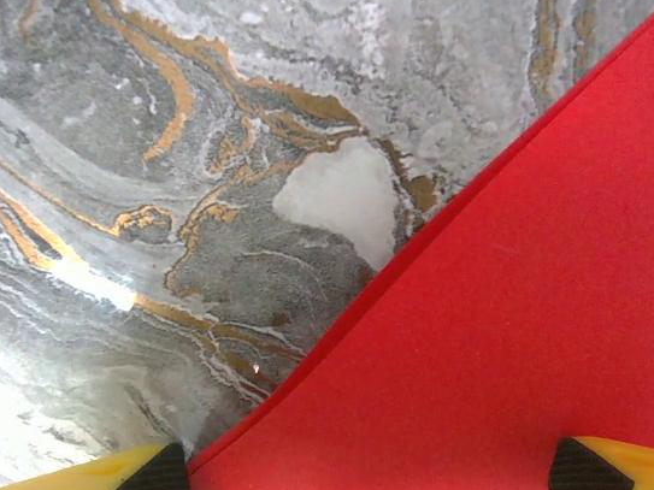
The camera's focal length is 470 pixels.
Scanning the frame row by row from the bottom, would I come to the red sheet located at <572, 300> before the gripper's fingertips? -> No
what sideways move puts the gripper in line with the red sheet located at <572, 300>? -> Right: 34 mm
